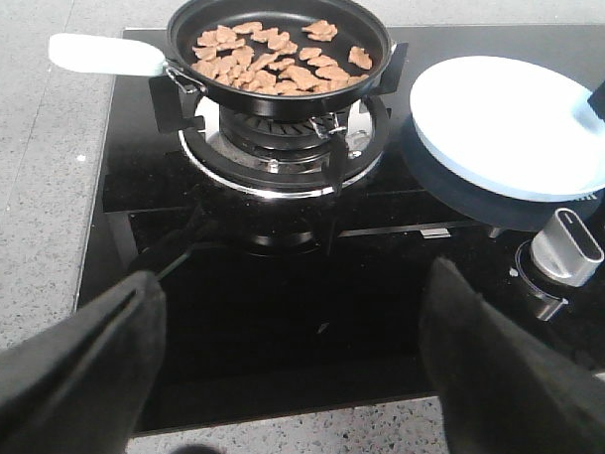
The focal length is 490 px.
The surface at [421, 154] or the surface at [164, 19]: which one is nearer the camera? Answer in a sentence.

Of the surface at [421, 154] and the surface at [164, 19], the camera is closer to the surface at [421, 154].

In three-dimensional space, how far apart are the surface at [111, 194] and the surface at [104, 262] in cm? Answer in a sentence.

The surface at [111, 194] and the surface at [104, 262] are 6.3 centimeters apart.

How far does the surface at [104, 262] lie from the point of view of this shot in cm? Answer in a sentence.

The camera's distance to the surface at [104, 262] comes out to 32.4 centimeters.

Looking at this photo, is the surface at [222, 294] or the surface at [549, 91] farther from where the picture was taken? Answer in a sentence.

Of the surface at [222, 294] and the surface at [549, 91], the one farther from the camera is the surface at [549, 91].

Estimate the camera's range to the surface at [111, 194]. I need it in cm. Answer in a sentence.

The range from the camera to the surface at [111, 194] is 36.3 centimeters.

